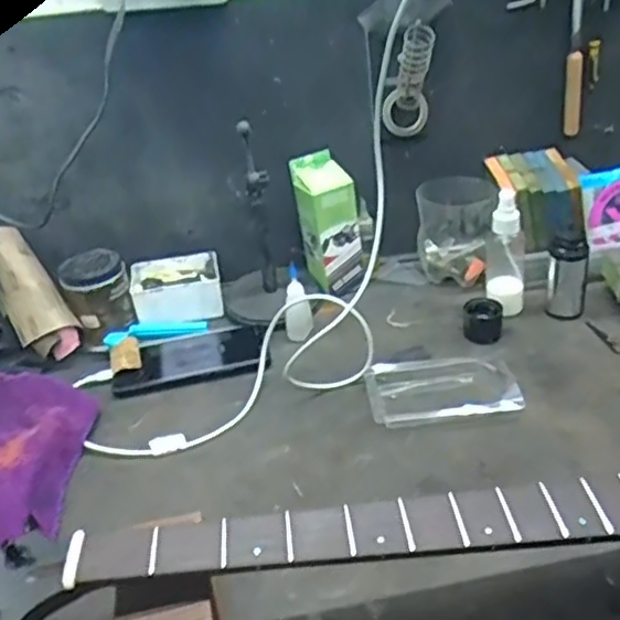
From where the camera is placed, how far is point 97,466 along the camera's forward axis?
25.88 inches

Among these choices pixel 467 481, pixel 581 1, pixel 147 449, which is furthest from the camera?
pixel 581 1

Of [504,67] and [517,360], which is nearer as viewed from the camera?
[517,360]

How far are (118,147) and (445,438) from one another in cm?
47.5

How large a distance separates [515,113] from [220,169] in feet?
1.127

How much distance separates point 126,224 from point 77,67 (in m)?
0.176

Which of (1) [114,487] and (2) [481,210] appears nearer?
(1) [114,487]

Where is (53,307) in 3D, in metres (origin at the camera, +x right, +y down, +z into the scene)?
(-0.278, -0.003, 0.799)

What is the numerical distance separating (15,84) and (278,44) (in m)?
0.279

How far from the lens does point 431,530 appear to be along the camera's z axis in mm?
484

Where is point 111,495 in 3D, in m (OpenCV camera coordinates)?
(-0.169, 0.159, 0.624)

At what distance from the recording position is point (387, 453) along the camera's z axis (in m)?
0.628

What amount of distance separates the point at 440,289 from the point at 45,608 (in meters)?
0.547

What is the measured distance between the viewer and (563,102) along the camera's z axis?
32.39 inches

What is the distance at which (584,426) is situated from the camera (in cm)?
62.5

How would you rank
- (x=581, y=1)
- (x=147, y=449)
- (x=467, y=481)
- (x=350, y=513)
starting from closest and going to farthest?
(x=350, y=513)
(x=467, y=481)
(x=147, y=449)
(x=581, y=1)

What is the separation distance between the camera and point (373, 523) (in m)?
0.489

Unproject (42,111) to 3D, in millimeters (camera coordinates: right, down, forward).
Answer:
(-289, -214, 800)

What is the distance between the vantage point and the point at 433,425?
63.1 cm

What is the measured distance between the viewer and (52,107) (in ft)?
2.617

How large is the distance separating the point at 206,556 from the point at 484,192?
1.762 feet

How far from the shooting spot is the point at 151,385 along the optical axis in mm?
747

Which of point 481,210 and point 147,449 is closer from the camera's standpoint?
point 147,449
